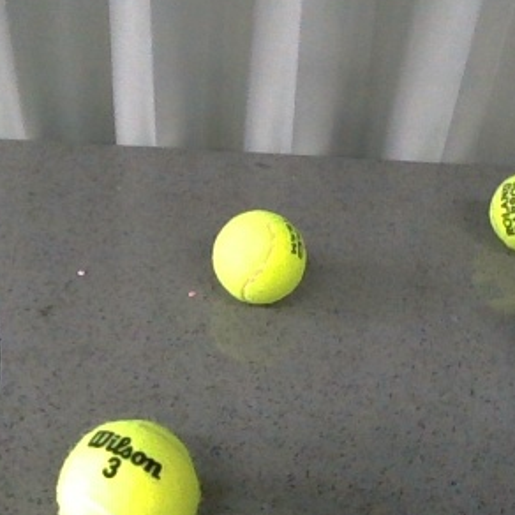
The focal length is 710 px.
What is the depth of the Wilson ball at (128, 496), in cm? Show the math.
Physical size ≈ 6.9 cm
Opposite edges: (55, 496), (201, 496)
Size in the image = 201 − 55 = 146 px
Depth = focal length × physical size ÷ size in the image = 710 × 6.9 ÷ 146 = 33.6 cm
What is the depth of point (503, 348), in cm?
49.1
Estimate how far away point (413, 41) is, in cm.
66.1
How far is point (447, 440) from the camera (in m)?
0.42
